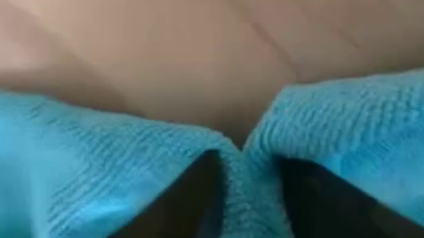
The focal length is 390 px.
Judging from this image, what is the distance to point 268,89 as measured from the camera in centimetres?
10.7

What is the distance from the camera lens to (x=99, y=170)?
0.351ft

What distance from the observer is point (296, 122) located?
9.5 centimetres

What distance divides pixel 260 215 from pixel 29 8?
0.080 meters

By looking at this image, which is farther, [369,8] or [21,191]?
[21,191]

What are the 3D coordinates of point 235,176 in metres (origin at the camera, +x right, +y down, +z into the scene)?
(0.006, 0.015, 0.100)

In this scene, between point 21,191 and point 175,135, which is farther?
point 21,191

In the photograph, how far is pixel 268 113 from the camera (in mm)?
99

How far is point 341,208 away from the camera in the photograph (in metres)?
0.071

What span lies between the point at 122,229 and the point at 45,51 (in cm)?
6.8

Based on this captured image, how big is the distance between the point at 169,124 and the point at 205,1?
0.036 metres

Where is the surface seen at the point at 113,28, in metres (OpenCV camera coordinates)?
(-0.025, -0.024, 0.103)

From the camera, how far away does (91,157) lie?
0.354 feet

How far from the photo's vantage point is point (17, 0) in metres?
0.102

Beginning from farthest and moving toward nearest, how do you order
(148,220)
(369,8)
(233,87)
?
(233,87)
(369,8)
(148,220)

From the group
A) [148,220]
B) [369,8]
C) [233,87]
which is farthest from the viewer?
[233,87]

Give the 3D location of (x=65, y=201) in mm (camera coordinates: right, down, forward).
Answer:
(-40, 23, 111)

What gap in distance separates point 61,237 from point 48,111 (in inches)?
1.41

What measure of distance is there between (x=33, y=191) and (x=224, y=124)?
0.196ft

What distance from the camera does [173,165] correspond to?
0.343 feet

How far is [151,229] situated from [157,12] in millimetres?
56

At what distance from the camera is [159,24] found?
0.100 m
